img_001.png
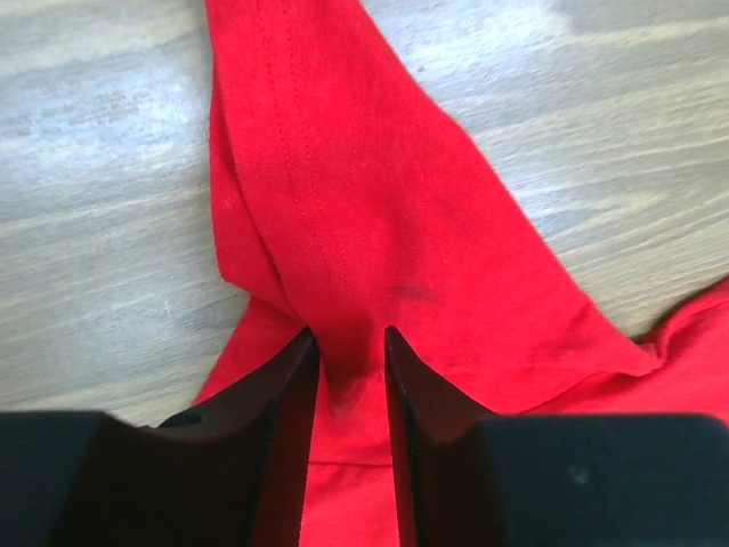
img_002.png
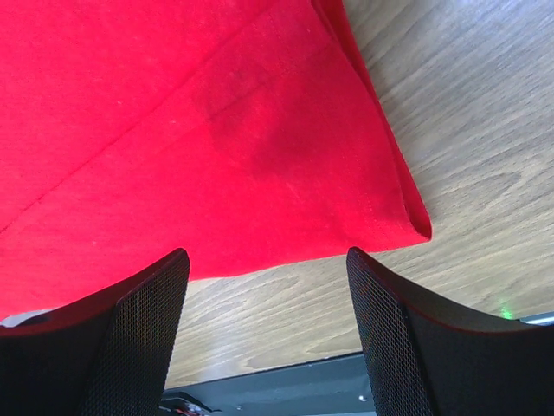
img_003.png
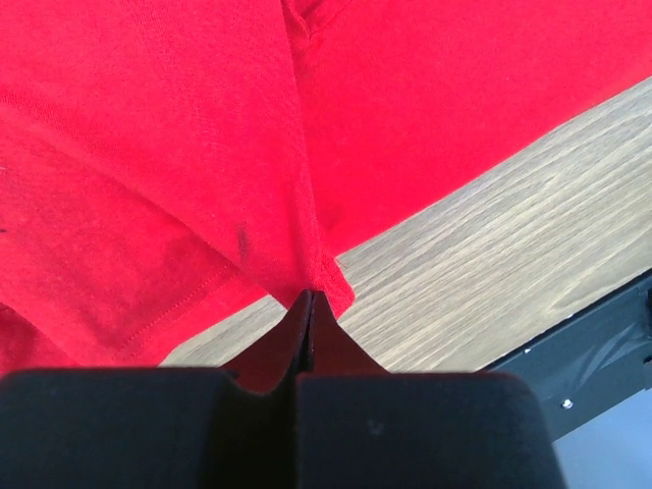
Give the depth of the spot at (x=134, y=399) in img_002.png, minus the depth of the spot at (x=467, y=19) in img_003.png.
-0.071 m

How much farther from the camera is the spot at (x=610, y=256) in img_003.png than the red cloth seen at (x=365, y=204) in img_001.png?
0.115 m

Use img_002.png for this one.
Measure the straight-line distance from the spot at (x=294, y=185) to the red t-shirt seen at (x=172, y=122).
0.070 m

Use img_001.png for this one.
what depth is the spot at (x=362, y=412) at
0.169 m

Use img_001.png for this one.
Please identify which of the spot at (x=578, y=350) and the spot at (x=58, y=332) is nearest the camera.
The spot at (x=58, y=332)

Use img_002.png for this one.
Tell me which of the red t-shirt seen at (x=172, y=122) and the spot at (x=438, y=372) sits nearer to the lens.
The spot at (x=438, y=372)

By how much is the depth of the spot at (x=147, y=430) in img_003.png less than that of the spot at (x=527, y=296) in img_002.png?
0.177 m

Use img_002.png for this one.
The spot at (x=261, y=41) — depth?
0.133 m

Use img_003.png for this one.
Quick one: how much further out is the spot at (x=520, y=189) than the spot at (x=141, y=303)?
0.030 m

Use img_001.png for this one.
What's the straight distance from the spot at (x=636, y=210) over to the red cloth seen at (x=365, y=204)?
0.109 m

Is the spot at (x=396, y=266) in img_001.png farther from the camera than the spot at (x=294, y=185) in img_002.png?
No

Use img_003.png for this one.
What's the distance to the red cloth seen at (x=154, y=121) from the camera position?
0.152 m

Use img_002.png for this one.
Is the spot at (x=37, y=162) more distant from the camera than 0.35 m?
No

